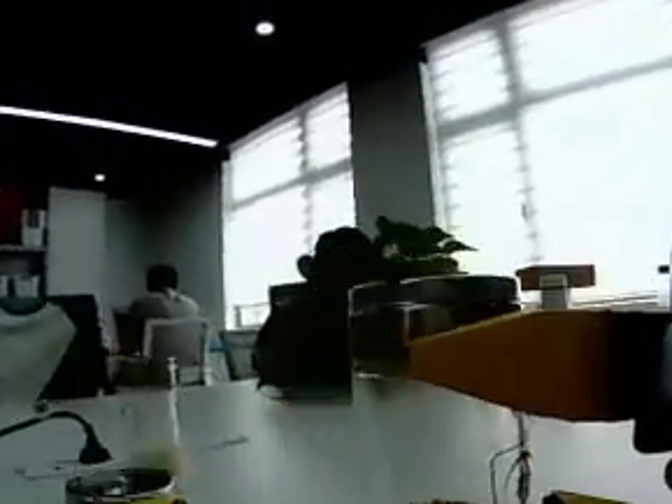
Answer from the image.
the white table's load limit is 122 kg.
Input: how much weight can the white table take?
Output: the white table can take up to 122 kg.
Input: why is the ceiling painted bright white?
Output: it isn't, the ceiling looks black with some white lights on it.
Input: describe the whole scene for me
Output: it's an indoor room that looks like an office, with a dark ceiling and bright windows along one side. a white table in front holds a clear container and a dark shape near a leafy plant, with an orange gripper finger reaching in from the right. someone is sitting on a chair in the background.
Input: How do the point at (x=119, y=486) and pixel (x=554, y=180) compare, which is closer to the camera? Format: JSON
Output: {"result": "point at (x=119, y=486)"}
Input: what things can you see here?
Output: there's a leafy plant, a clear container with a dark rim, an orange gripper finger, a white table, a black cable, chairs, a seated person and big windows.
